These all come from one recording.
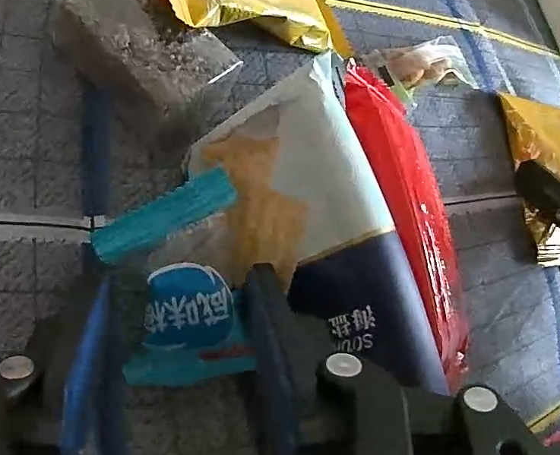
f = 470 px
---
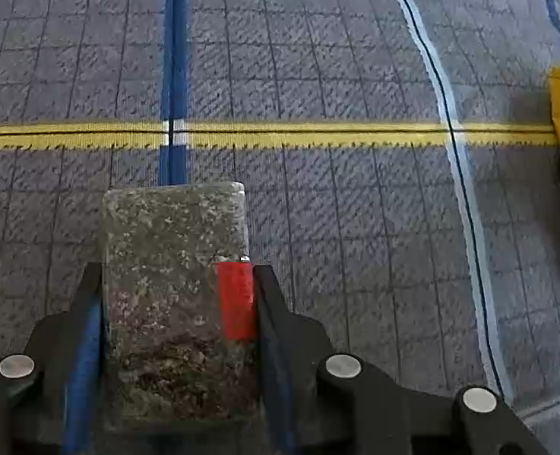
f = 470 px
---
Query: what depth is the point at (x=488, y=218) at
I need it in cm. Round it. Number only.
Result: 16
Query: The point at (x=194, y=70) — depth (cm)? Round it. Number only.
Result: 15
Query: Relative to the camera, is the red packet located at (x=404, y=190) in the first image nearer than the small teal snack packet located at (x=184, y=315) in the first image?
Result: nope
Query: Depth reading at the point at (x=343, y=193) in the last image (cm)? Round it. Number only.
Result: 15
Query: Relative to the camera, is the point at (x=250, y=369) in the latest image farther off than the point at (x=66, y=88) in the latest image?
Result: nope
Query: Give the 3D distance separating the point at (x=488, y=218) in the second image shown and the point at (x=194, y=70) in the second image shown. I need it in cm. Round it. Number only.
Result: 12
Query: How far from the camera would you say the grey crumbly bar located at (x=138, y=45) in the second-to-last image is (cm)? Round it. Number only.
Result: 13
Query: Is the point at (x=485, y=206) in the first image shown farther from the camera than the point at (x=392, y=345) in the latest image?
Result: yep
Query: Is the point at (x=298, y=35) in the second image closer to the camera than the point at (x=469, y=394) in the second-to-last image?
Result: nope
